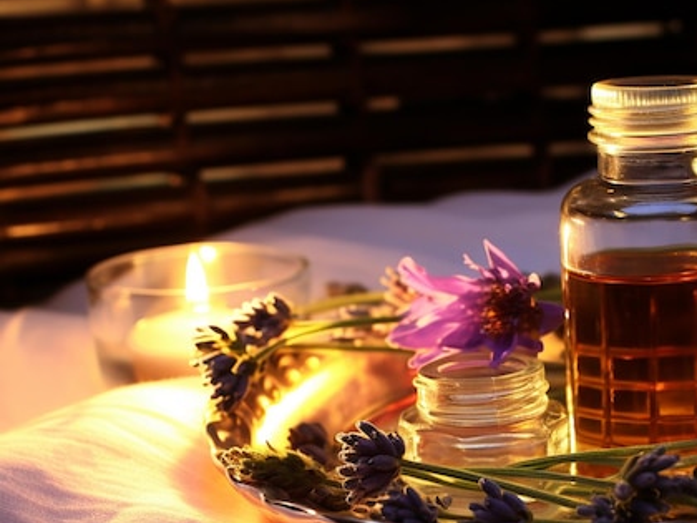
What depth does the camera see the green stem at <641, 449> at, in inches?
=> 23.1
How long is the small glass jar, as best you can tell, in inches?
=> 1.7
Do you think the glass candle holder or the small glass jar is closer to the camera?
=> small glass jar
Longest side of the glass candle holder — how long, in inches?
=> 2.9
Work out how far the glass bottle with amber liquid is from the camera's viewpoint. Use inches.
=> 24.5
